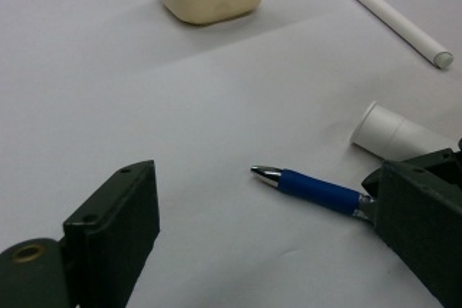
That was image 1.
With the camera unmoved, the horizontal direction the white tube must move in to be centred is left.
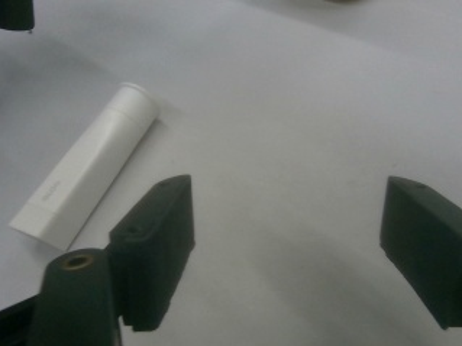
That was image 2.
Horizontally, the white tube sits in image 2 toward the left.
